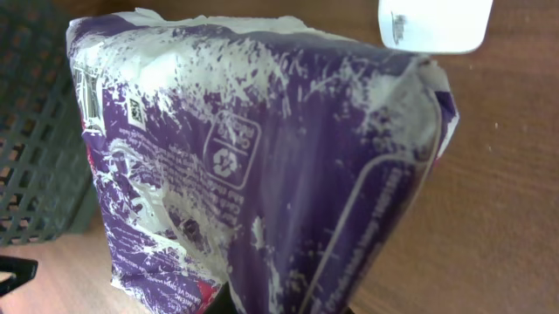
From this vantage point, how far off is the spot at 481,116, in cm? About 25 centimetres.
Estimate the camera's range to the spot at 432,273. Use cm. About 24 centimetres.
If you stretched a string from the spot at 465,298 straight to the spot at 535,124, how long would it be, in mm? About 155 millimetres.
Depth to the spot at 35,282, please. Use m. About 0.55 metres.
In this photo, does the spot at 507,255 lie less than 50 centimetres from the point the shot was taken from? Yes.
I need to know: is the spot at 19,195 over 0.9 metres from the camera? No.
